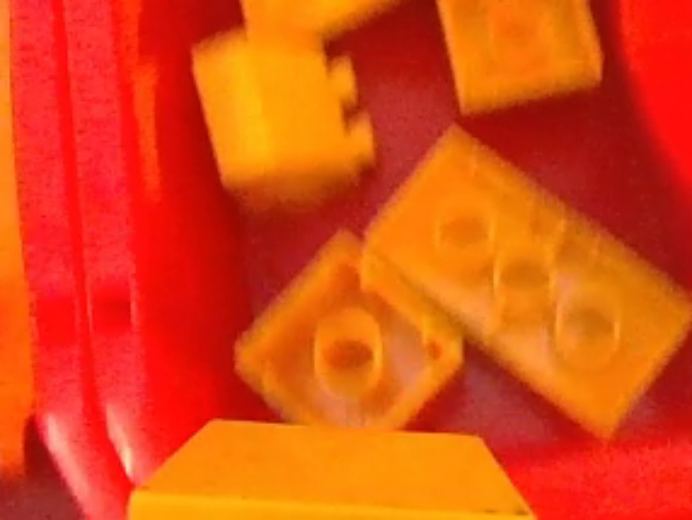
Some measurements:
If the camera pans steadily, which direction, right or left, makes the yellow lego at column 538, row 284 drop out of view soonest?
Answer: left
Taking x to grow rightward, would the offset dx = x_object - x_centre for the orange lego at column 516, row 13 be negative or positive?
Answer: positive
